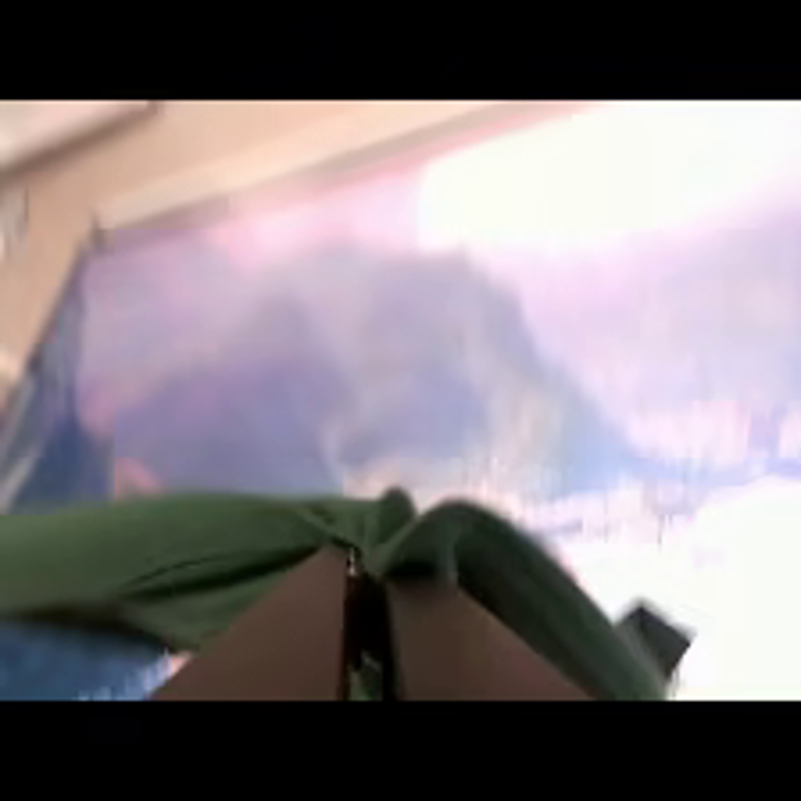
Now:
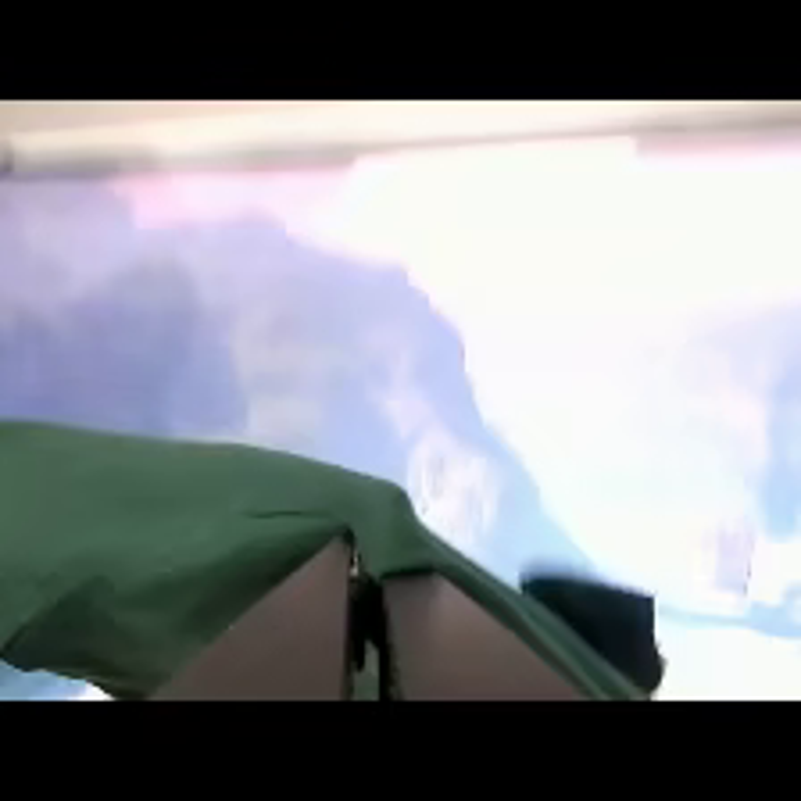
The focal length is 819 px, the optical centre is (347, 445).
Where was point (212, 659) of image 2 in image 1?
on the gripper
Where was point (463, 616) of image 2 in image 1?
on the gripper
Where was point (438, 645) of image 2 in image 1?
on the gripper
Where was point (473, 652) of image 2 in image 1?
on the gripper
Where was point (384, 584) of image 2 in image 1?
on the gripper
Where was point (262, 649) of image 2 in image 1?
on the gripper
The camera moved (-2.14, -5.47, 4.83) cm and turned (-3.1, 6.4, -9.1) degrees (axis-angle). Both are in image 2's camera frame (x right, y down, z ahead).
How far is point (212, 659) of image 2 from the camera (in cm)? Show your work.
In image 1: it moves with the camera, so can't triangulate
Depth ≈ 10.9 cm
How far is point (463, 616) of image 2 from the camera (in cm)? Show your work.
In image 1: it moves with the camera, so can't triangulate
Depth ≈ 12.4 cm
